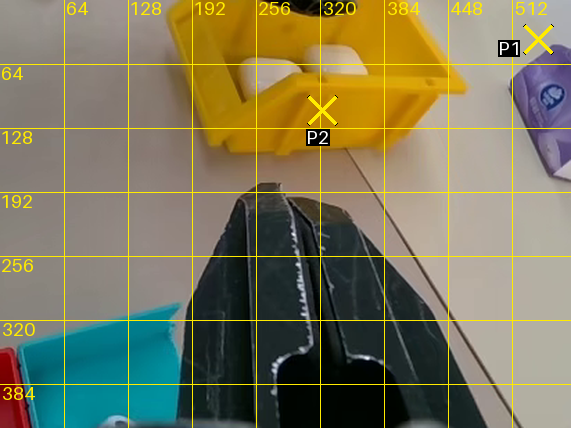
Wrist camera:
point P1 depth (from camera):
63.6 centimetres
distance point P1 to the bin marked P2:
42.9 centimetres
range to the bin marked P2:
33.0 centimetres
